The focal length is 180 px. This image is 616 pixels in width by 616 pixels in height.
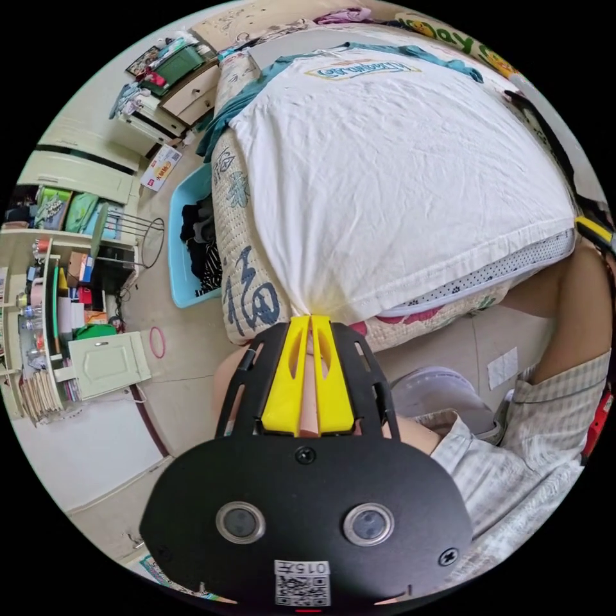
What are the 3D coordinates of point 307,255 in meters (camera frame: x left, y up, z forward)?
(0.003, 0.057, 0.168)

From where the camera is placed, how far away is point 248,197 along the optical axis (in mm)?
195

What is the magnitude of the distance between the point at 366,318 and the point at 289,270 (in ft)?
0.28

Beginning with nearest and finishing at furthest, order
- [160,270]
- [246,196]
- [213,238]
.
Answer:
1. [246,196]
2. [213,238]
3. [160,270]

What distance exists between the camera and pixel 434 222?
5.18 inches

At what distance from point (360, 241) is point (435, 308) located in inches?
4.83

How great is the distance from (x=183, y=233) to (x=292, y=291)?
706 millimetres

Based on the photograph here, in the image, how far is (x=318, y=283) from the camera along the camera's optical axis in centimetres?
16.9

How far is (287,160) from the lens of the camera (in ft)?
0.55

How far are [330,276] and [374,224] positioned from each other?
65 millimetres

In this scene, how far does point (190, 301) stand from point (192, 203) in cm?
48.0

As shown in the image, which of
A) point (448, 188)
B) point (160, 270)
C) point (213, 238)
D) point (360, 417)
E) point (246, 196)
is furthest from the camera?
point (160, 270)

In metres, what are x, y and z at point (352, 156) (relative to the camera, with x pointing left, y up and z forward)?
(-0.047, 0.173, 0.147)

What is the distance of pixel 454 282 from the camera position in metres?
0.15

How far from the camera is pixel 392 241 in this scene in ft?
0.48

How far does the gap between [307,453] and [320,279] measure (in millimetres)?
143

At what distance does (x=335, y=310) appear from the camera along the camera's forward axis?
16.7 centimetres

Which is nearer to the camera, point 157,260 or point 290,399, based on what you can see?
point 290,399

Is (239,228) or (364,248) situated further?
(239,228)

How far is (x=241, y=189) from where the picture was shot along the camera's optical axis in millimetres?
201

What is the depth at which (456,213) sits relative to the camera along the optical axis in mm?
123

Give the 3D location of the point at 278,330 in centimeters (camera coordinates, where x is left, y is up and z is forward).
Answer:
(1.8, -0.9, 10.6)

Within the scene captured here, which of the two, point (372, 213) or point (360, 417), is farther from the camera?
point (372, 213)
